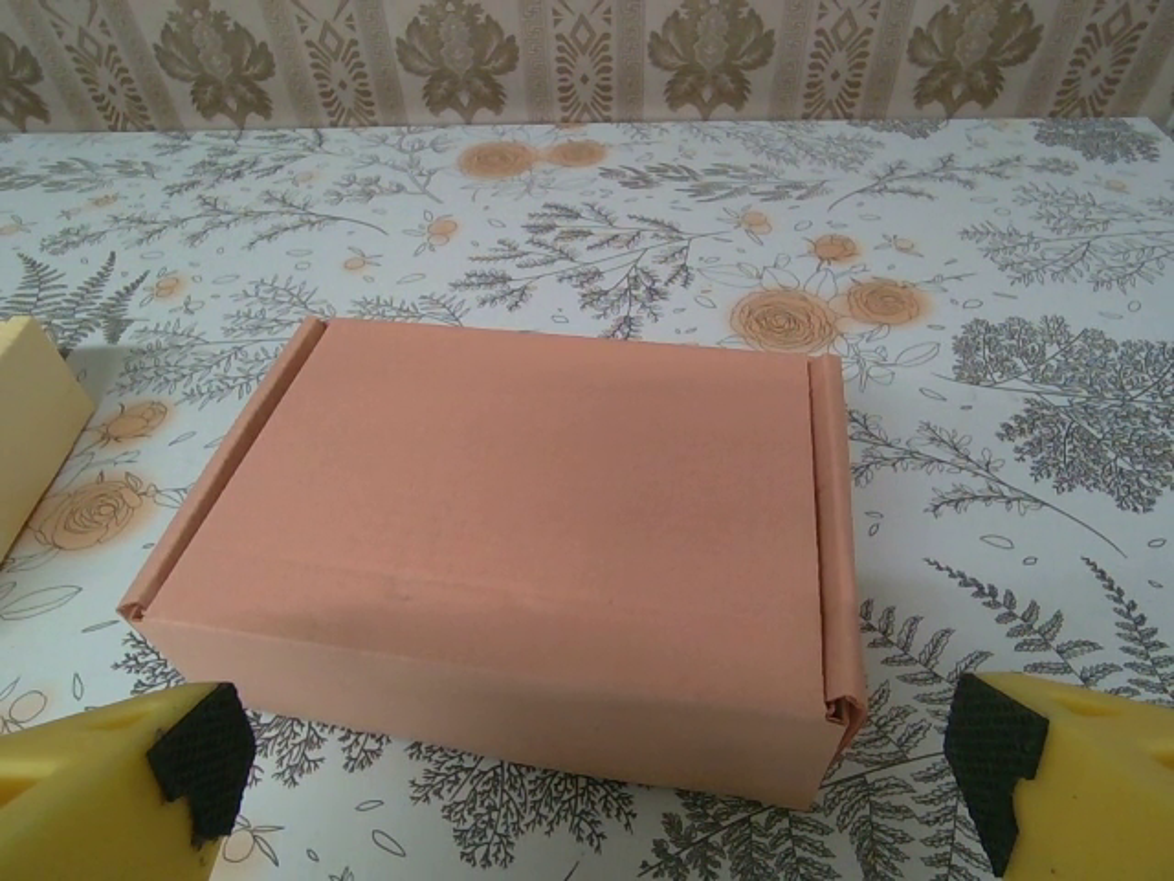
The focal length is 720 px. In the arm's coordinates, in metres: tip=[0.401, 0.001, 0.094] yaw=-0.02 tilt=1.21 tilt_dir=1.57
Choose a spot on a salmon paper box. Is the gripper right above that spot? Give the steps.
Salmon paper box: pixel (553, 551)
Spot straight below the gripper: (613, 870)
Offset right in the image ~ -0.010 m
Offset up in the image ~ 0.052 m
Image right, in the arm's axes = (cos(yaw), sin(yaw)) = (cos(-0.02), sin(-0.02)) = (1.000, -0.020)
Image up, in the arm's axes = (-sin(yaw), cos(yaw)) = (0.020, 1.000)
Move = offset right * image right + offset up * image up = -0.010 * (1.000, -0.020) + 0.052 * (0.020, 1.000) = (-0.009, 0.052) m
New position = tip + move = (0.401, 0.001) + (-0.009, 0.052) = (0.392, 0.053) m
Length of the move = sqrt((-0.009)**2 + 0.052**2) = 0.053 m
Lined up (within 0.02 m)? 0.053 >= 0.02, so no
